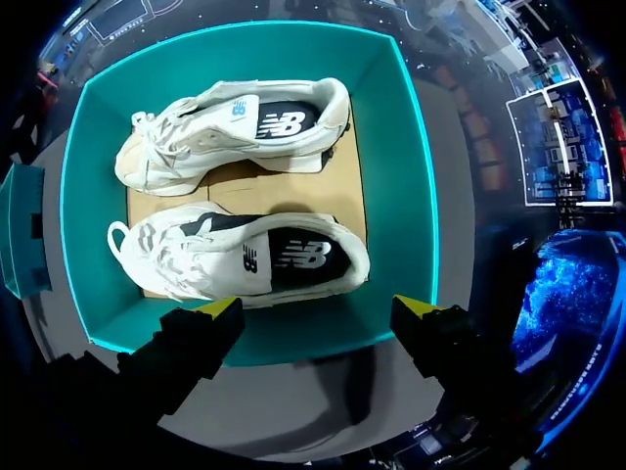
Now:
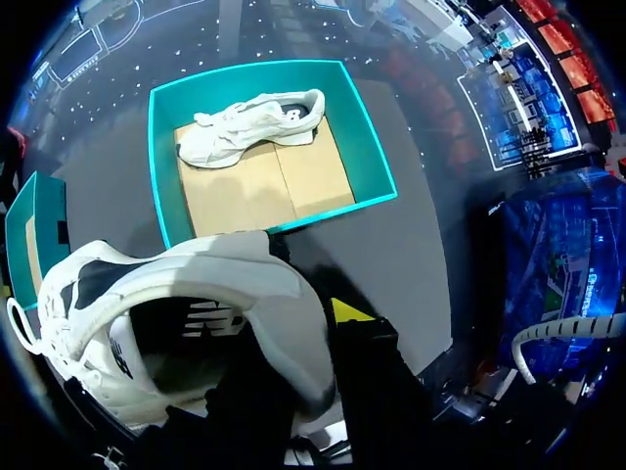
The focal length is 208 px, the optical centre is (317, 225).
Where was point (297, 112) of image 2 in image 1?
[300, 116]
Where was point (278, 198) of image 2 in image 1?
hidden
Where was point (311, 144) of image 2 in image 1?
[319, 173]
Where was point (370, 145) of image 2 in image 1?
[418, 215]
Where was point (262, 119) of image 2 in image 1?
[207, 138]
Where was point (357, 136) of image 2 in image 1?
[399, 185]
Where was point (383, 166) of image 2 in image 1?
[430, 268]
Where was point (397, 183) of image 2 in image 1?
[437, 249]
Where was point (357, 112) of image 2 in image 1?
[410, 139]
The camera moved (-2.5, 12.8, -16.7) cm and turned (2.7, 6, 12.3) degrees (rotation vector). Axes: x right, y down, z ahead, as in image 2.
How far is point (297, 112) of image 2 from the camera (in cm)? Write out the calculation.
In image 1: (300, 116)
Lens distortion: too large to triangulate
Depth: about 37.9 cm
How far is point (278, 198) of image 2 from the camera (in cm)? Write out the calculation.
In image 1: hidden, so can't triangulate
Depth: about 41.0 cm
